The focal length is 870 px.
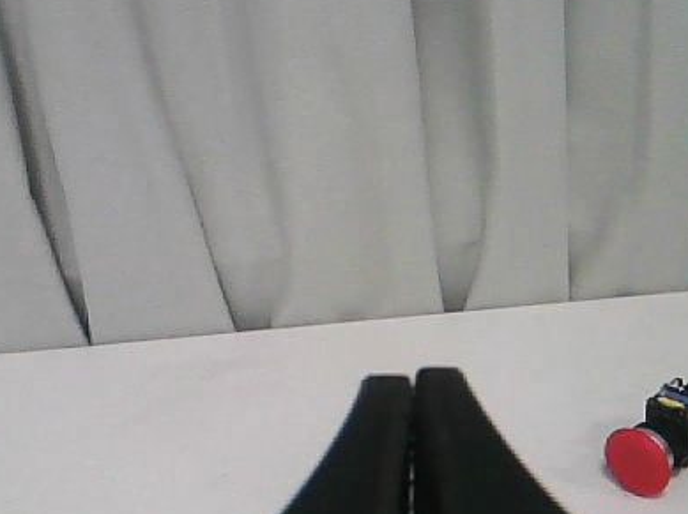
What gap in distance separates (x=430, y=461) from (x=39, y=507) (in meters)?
0.49

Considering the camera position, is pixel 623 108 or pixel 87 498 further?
pixel 623 108

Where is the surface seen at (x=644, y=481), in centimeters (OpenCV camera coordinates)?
(16.3, 12.2, 46.2)

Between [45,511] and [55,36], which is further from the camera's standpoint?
[55,36]

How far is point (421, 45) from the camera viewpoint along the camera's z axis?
63.0 centimetres

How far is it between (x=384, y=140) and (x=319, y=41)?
0.09m

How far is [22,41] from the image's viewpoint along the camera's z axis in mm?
630

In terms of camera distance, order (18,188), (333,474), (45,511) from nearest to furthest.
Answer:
(333,474)
(45,511)
(18,188)

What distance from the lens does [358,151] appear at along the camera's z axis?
654 mm

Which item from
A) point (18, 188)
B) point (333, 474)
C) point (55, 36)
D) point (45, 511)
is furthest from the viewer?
point (18, 188)

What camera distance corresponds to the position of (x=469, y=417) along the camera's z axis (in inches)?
4.19

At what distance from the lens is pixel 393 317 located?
71.5 centimetres

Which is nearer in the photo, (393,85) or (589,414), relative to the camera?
(589,414)

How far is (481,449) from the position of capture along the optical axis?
9.7cm

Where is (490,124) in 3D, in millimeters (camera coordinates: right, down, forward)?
(109, -98, 638)

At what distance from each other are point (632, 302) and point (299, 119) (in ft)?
1.00

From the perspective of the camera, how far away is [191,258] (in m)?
0.69

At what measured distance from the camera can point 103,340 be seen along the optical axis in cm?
71.6

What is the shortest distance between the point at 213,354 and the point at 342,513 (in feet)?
2.03

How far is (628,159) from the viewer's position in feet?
2.14

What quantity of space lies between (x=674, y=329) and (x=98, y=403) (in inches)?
16.75

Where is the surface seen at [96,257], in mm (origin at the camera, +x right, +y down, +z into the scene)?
(-185, 0, 684)

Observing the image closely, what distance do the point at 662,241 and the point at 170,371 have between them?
1.292ft
